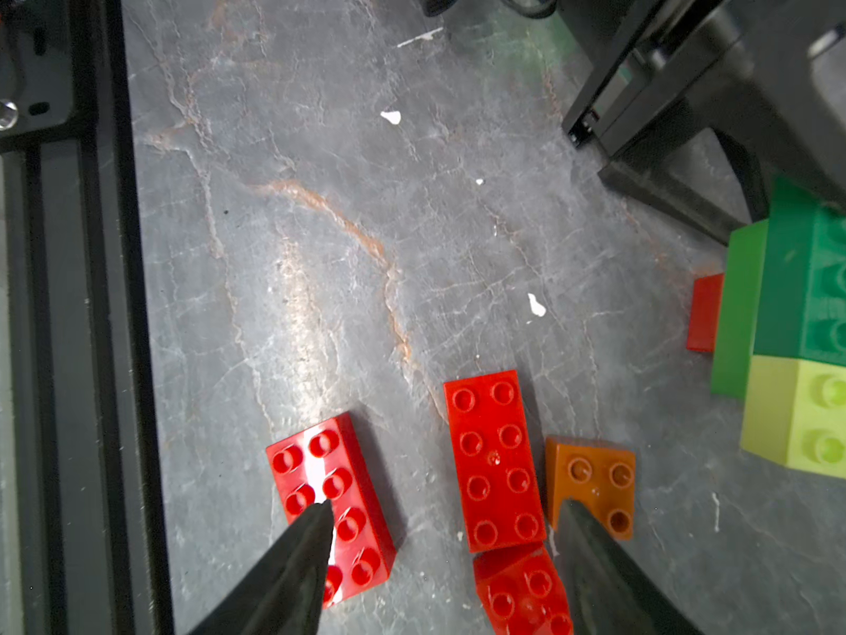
For the half-built heart to be kept by the crop, which half of the frame should be trimmed off, right or left?

left

If the photo is rotated 180 degrees, on which side of the half-built heart does the orange-brown brick at (591, 478) appear, left or right?

right

A person faces the camera. To push the outer red brick at (301, 473) toward the orange-brown brick at (591, 478), which way should they slide it, their right or left?

left

